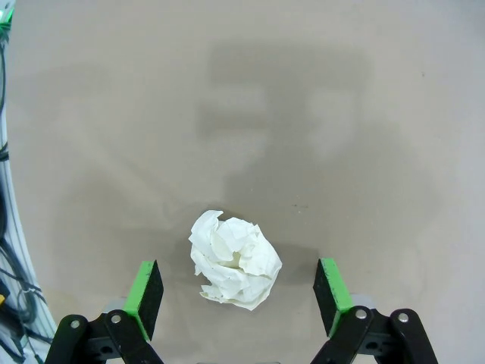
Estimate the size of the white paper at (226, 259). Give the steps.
Real span ≈ 4.3 cm
Edge pixels: (192, 246), (275, 278)
Apparent span = √((275 − 192)² + (278 − 246)²) = 89 px
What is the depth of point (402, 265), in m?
0.143
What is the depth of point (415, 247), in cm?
13.9
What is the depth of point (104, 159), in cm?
14.6
